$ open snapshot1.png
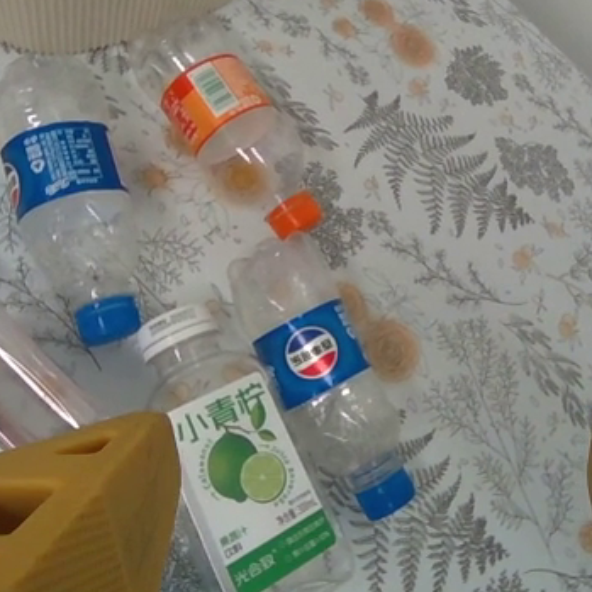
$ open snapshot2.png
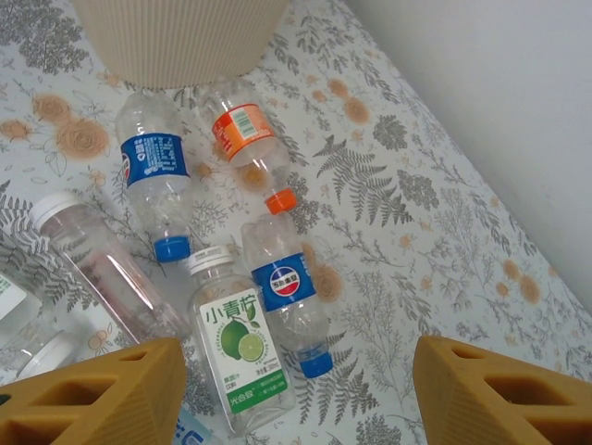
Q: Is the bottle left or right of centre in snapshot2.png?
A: left
